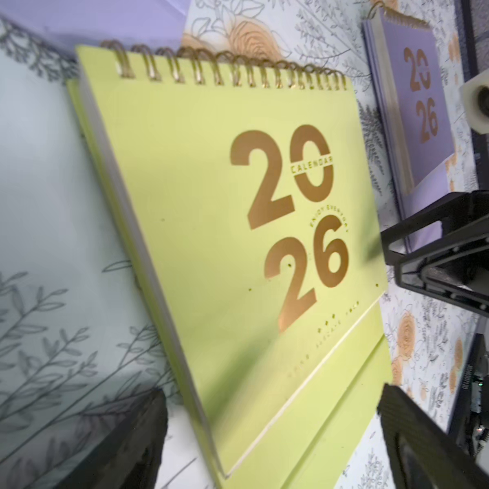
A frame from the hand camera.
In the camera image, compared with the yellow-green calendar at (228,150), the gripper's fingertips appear lower.
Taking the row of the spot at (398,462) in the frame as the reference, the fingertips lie above it.
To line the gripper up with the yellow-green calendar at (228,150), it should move 0.02 metres left and 0.07 metres up.
